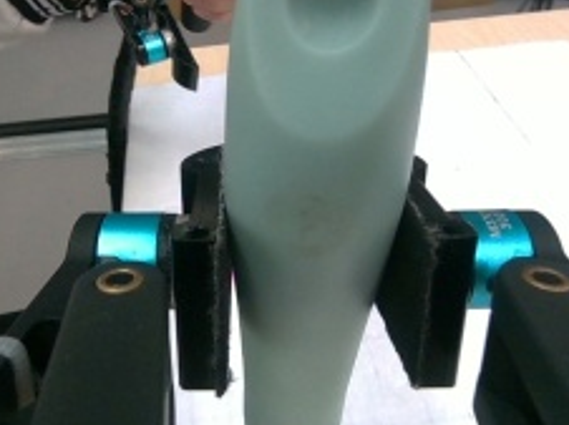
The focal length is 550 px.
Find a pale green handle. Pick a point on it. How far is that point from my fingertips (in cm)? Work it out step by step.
Where the fingertips would meet: at (284, 211), depth ≈ 11.2 cm
Pale green handle: at (328, 46), depth ≈ 6.9 cm
Ahead = object depth − fingertip depth = 6.9 − 11.2 = -4.3 cm
Right of the fingertips ≈ 0.2 cm
Down from the fingertips ≈ -2.4 cm
Distance = √(ahead² + right² + down²) = √((-4.3)² + 0.2² + (-2.4)²) = 4.9 cm
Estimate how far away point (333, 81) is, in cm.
6.9
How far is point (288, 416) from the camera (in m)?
0.135
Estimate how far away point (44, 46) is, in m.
2.040
